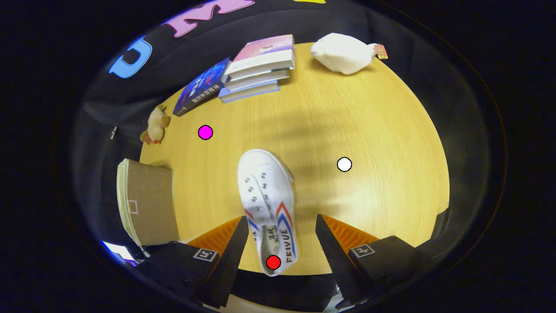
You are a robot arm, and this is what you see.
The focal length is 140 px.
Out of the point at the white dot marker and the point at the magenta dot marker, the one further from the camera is the point at the magenta dot marker.
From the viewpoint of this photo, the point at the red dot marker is nineteen centimetres away.
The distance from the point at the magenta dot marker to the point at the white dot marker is thirty-six centimetres.
